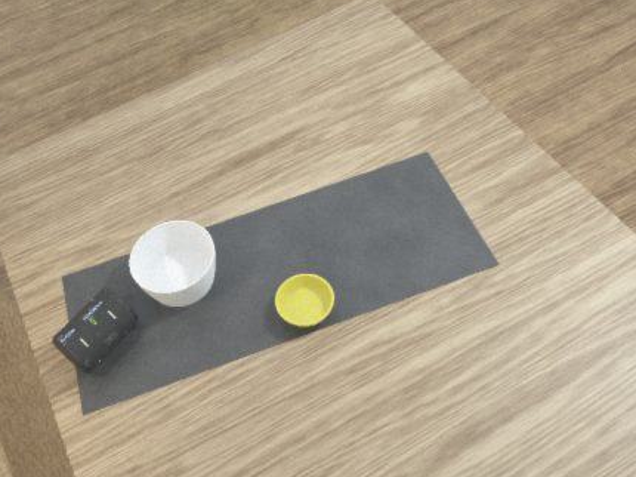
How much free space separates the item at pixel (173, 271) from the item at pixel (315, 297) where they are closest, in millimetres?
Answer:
106
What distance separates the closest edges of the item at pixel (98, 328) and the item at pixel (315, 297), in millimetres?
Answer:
212
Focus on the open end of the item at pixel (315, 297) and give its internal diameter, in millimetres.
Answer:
82
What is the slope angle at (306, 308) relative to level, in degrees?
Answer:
0
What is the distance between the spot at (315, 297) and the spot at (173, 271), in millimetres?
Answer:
240
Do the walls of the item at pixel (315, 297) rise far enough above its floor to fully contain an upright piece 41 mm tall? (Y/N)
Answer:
N
